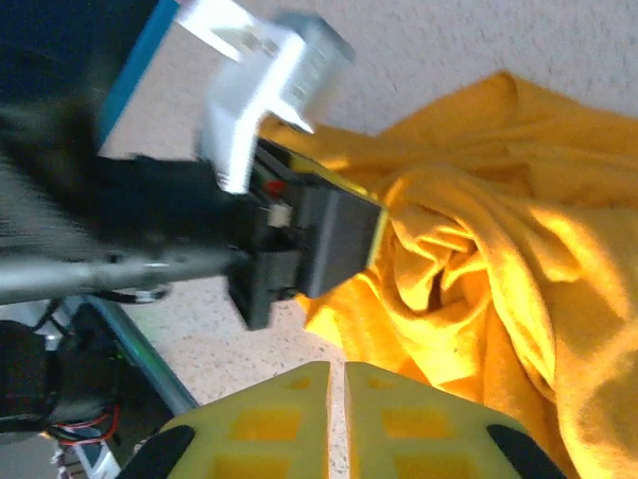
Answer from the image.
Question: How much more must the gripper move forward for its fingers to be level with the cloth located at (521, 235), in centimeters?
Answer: Approximately 9.7 centimeters.

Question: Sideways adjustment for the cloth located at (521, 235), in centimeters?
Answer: For the cloth located at (521, 235): 8.3 centimeters right.

